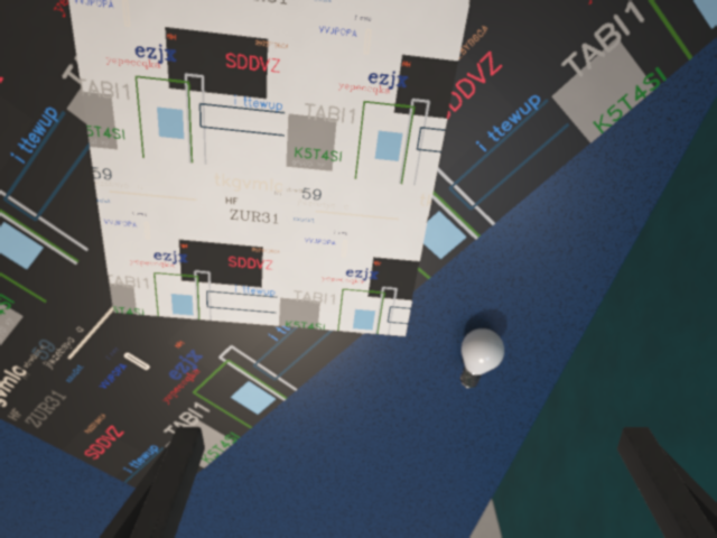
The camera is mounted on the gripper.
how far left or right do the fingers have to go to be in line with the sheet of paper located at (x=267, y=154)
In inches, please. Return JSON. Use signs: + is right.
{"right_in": -2.7}

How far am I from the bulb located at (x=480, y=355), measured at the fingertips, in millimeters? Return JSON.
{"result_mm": 267}

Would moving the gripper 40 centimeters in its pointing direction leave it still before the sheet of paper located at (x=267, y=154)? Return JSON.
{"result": false}

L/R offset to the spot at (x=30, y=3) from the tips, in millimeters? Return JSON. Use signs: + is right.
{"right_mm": -187}

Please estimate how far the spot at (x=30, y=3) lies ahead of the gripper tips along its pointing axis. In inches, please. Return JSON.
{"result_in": 8.9}

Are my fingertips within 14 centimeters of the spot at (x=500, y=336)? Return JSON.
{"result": false}

